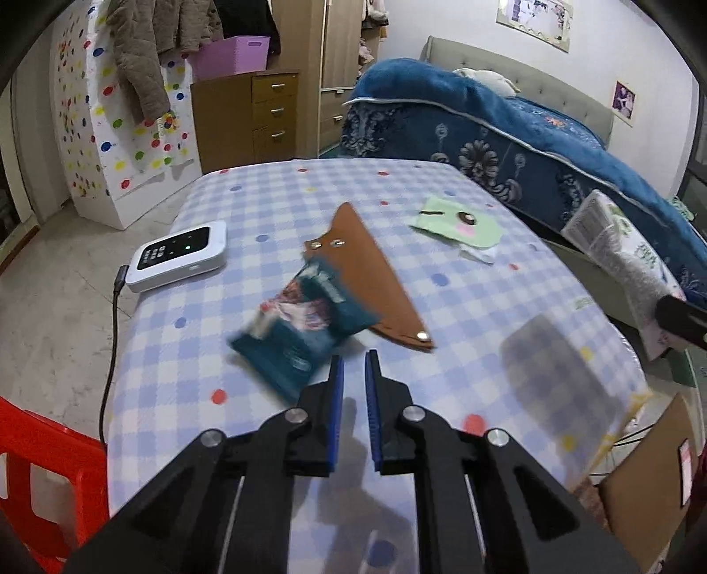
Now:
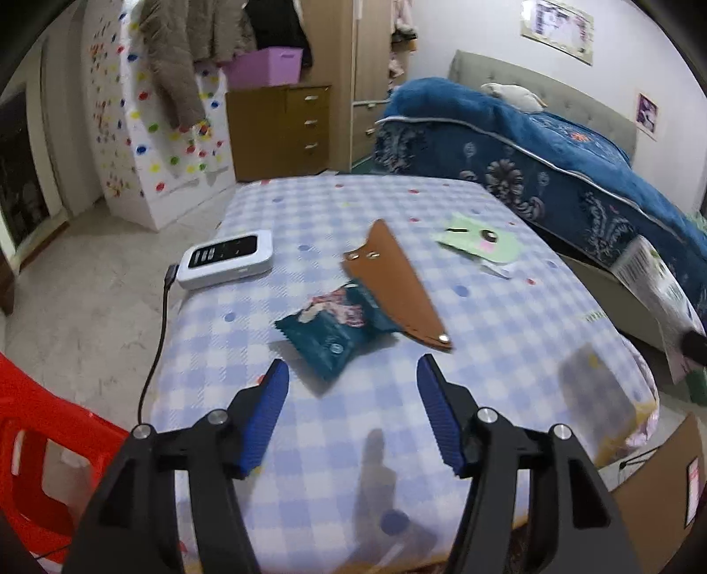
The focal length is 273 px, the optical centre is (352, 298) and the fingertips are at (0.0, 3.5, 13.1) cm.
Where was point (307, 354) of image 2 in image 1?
[265, 364]
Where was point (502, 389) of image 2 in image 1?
[492, 390]
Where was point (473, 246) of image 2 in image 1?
[450, 229]
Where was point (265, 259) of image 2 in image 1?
[217, 254]
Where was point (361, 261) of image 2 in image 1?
[324, 250]
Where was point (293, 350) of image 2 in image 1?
[249, 359]
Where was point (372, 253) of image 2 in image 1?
[336, 240]
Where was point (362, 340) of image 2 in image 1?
[327, 344]
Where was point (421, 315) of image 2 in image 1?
[396, 309]
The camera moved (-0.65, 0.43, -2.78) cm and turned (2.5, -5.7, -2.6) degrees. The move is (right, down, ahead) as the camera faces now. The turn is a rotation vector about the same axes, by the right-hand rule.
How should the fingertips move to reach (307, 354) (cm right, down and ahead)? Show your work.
Match in image 1: (265, 364)
Lens distortion: too large to triangulate
Estimated depth ≈ 15.6 cm
Right of the camera ≈ -2.7 cm
Down from the camera ≈ 3.3 cm
From the fingertips = (right, down, depth) − fingertips = (-2.7, 3.3, 15.6) − (0.0, 3.5, 13.1) = (-2.7, -0.2, 2.5) cm
Between the fingers? no
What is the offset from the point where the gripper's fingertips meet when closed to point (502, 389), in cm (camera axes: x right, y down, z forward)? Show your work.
Match in image 1: (492, 390)
Lens distortion: large, but it mostly cancels out here
Corrected for the turn = (492, 390) rotated by (-2.5, 5.7, 2.6) degrees = (526, 417)
Disparity in y = 417 − 389 = 28 px
Pixels from centre = 417 − 298 = 119 px
Depth = (focal length × move down − pixels from centre × move ahead) / disparity = (273 × 0.43 − 119 × (-2.78)) / 28 = (117.39 − (-330.82)) / 28 = 448.21 / 28 = 16.0 cm
Right of the camera ≈ 10.3 cm
Down from the camera ≈ 6.3 cm
From the fingertips = (right, down, depth) − fingertips = (10.3, 6.3, 16.0) − (0.0, 3.5, 13.1) = (10.3, 2.8, 2.9) cm
Between the fingers? no
